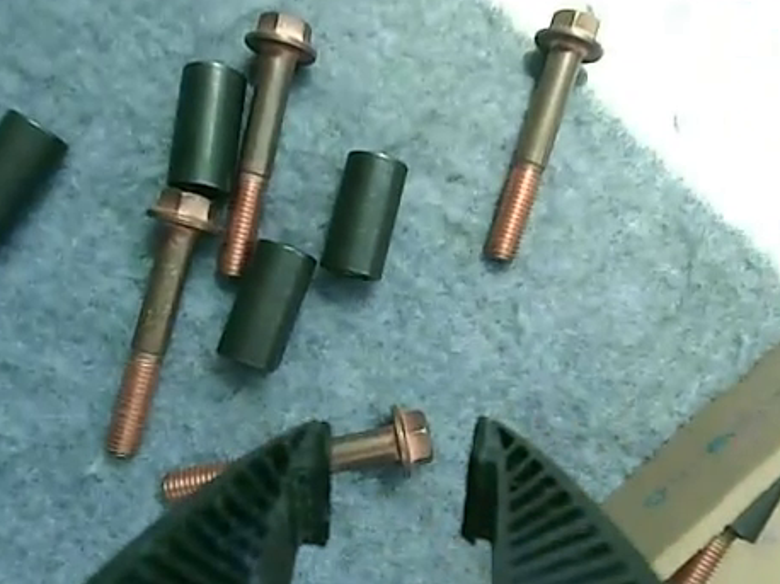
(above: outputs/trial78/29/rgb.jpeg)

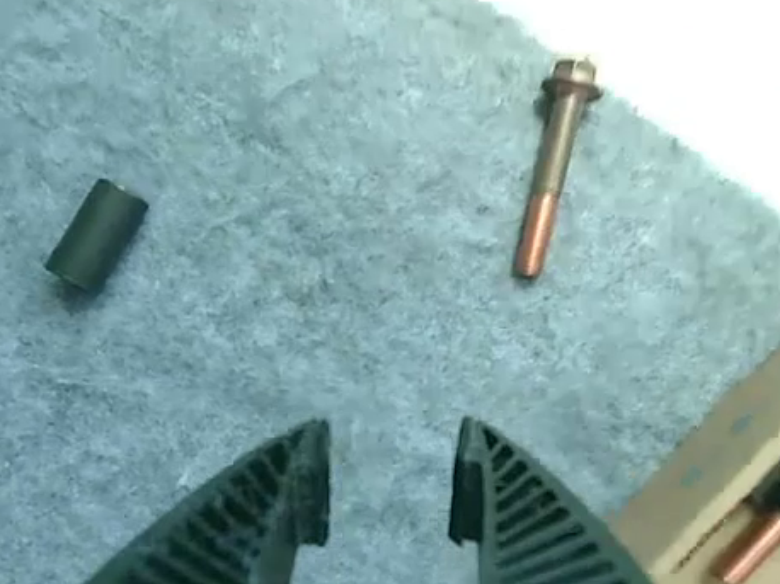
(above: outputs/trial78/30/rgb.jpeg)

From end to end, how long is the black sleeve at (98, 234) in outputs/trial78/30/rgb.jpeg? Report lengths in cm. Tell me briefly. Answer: Around 3.3 centimetres long.
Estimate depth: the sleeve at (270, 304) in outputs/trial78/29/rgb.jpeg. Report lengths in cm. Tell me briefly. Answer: Around 20.6 centimetres.
